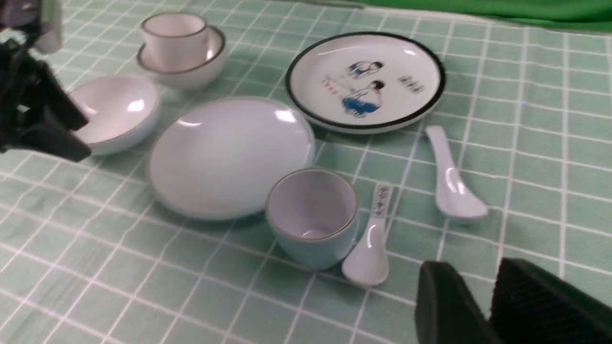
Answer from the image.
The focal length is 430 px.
- Stitching this image onto the right end of a panorama, would the bowl at (194,78) sit nearer the stitch line than the far edge?
= yes
- If you counted objects on each side of the photo's vertical midline, which side's count, right or left, would include the bowl at (194,78)?
= left
